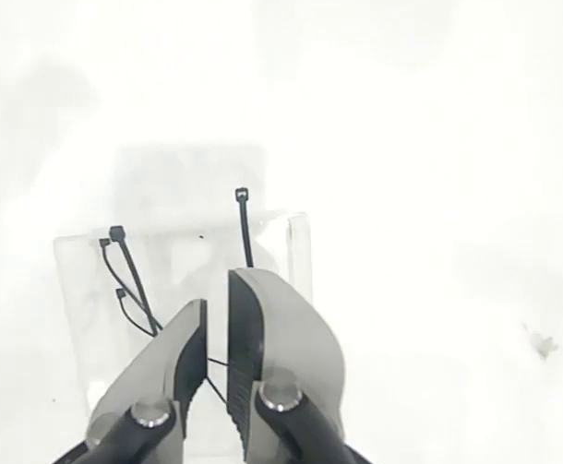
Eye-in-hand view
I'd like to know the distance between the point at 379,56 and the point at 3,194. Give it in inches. 6.7
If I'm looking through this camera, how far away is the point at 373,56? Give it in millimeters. 184
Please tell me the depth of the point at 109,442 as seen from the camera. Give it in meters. 0.073
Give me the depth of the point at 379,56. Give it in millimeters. 184
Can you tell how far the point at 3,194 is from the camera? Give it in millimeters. 174
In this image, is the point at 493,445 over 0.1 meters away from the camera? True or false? True.
